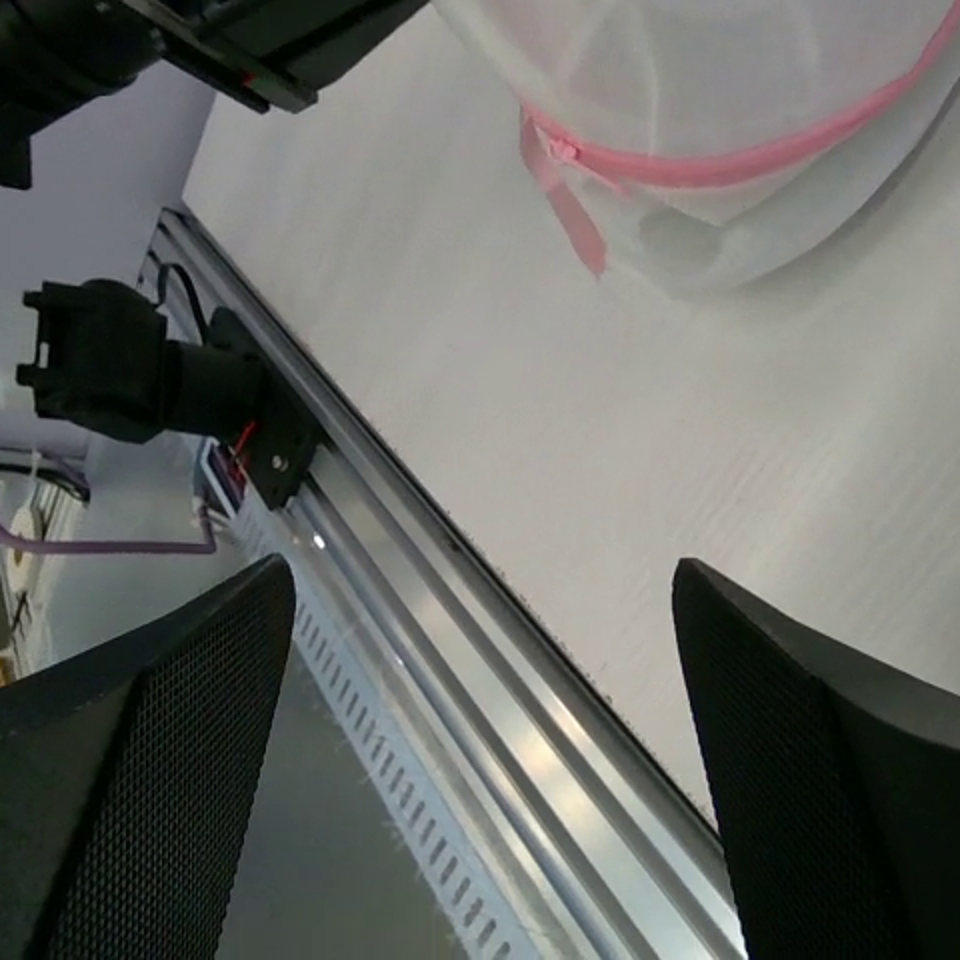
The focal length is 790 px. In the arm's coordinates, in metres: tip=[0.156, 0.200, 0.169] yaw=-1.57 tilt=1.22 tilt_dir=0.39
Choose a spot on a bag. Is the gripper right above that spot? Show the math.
Bag: at (733, 121)
Where the gripper would land: (829, 597)
Gap right in the image ≈ 0.018 m (as if seen from straight overhead; perspective puts the point's pixel left of the landing spot)
Gap up in the image ≈ 0.124 m
Image right, in the arm's axes = (cos(yaw), sin(yaw)) = (cos(-1.57), sin(-1.57)) = (0.001, -1.000)
Image up, in the arm's axes = (-sin(yaw), cos(yaw)) = (1.000, 0.001)
Move = gap right · image right + gap up · image up = 0.018 · (0.001, -1.000) + 0.124 · (1.000, 0.001) = (0.124, -0.018) m
Target = tip + move = (0.156, 0.200) + (0.124, -0.018) = (0.280, 0.182) m
Distance to move = √(0.124² + (-0.018)²) = 0.125 m
Lined up (within 0.02 m)? 0.125 ≥ 0.02, so no
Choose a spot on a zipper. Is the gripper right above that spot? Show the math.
Zipper: at (793, 157)
Where the gripper would land: (829, 597)
Gap right in the image ≈ 0.025 m (as if seen from straight overhead; perspective puts the point's pixel left of the landing spot)
Gap up in the image ≈ 0.121 m
Image right, in the arm's axes = (cos(yaw), sin(yaw)) = (cos(-1.57), sin(-1.57)) = (0.001, -1.000)
Image up, in the arm's axes = (-sin(yaw), cos(yaw)) = (1.000, 0.001)
Move = gap right · image right + gap up · image up = 0.025 · (0.001, -1.000) + 0.121 · (1.000, 0.001) = (0.121, -0.025) m
Target = tip + move = (0.156, 0.200) + (0.121, -0.025) = (0.277, 0.175) m
Distance to move = √(0.121² + (-0.025)²) = 0.124 m
Lined up (within 0.02 m)? 0.124 ≥ 0.02, so no
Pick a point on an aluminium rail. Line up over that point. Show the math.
Aluminium rail: at (451, 661)
Where the gripper would land: (829, 597)
Gap right in the image ≈ -0.191 m
Gap up in the image ≈ -0.027 m
Image right, in the arm's axes = (cos(yaw), sin(yaw)) = (cos(-1.57), sin(-1.57)) = (0.001, -1.000)
Image up, in the arm's axes = (-sin(yaw), cos(yaw)) = (1.000, 0.001)
Move = gap right · image right + gap up · image up = -0.191 · (0.001, -1.000) + (-0.027) · (1.000, 0.001) = (-0.027, 0.191) m
Target = tip + move = (0.156, 0.200) + (-0.027, 0.191) = (0.129, 0.391) m
Distance to move = √((-0.027)² + 0.191²) = 0.193 m
Already lined up (within 0.02 m)? 0.193 ≥ 0.02, so no
